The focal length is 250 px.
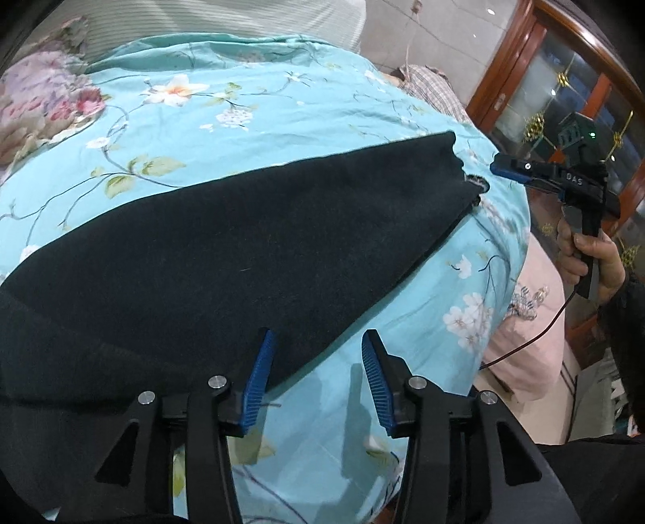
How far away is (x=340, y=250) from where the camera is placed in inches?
6.53

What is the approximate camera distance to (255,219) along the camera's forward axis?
15.7 centimetres

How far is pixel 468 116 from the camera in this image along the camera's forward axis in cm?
131.2

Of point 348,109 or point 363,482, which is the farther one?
point 348,109

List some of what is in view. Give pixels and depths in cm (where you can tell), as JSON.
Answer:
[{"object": "dark pants", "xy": [226, 249], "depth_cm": 14.6}, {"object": "plaid cloth", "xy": [436, 93], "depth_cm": 107.0}, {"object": "turquoise floral bedspread", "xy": [282, 109], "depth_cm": 28.4}, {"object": "wooden glass cabinet", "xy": [572, 97]}]

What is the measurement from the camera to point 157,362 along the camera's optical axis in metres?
0.10

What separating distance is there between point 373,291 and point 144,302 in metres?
0.14

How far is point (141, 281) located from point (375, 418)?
6.22 inches

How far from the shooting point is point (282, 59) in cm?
42.3

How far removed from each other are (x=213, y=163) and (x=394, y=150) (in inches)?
6.81

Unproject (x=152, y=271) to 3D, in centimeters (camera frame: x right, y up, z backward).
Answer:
(-9.6, 0.0, -12.4)

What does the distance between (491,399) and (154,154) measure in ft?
1.00

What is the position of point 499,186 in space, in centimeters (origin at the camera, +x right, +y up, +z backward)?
(32.8, 15.2, -33.8)

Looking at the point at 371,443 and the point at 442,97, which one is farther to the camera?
the point at 442,97

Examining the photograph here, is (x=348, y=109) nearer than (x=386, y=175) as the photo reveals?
No

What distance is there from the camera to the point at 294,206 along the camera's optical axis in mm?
169

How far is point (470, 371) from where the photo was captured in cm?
15.2

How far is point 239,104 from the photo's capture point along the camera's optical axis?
0.28 metres
